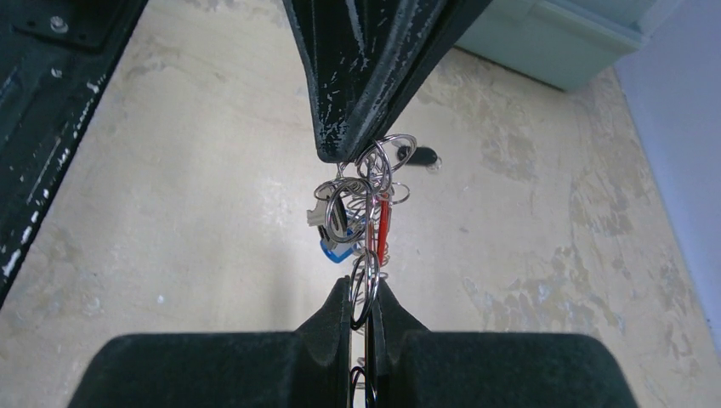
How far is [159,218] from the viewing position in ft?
1.014

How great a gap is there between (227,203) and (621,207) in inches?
19.60

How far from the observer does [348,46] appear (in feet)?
0.340

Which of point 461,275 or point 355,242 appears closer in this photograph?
point 355,242

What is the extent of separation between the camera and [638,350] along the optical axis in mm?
403

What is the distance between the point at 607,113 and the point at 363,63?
62.4 cm

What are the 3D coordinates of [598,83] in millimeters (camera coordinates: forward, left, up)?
(611, -386, 209)

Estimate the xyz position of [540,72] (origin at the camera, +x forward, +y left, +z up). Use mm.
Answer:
(535, -253, 199)

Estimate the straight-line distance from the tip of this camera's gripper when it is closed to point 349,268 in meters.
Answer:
0.196

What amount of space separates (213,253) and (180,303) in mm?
46

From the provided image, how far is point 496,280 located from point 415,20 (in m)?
0.341

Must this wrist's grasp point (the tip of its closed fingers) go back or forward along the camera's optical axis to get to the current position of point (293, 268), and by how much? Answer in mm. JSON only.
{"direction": "forward", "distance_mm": 178}

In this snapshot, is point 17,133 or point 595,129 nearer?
point 17,133

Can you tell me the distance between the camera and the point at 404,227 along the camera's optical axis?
37.8 cm

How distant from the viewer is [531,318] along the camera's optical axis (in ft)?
1.241

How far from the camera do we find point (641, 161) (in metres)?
0.555

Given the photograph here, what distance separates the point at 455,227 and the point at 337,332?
32.9 centimetres

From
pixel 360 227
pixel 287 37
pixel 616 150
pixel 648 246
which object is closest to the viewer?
pixel 360 227

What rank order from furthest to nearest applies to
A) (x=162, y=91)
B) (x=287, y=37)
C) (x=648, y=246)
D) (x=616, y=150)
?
(x=616, y=150) > (x=648, y=246) > (x=287, y=37) > (x=162, y=91)

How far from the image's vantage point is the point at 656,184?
546 mm

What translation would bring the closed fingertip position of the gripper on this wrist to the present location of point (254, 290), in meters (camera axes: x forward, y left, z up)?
(0.160, 0.092, -0.042)

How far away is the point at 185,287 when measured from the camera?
11.54 inches

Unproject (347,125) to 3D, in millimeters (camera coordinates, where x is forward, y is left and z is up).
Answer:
(111, 6, 25)

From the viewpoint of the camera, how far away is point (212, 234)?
31.7 cm

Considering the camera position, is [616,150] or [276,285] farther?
[616,150]

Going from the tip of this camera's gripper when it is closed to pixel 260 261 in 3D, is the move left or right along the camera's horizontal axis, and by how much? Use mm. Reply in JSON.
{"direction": "left", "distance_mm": 91}

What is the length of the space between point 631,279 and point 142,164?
0.549m
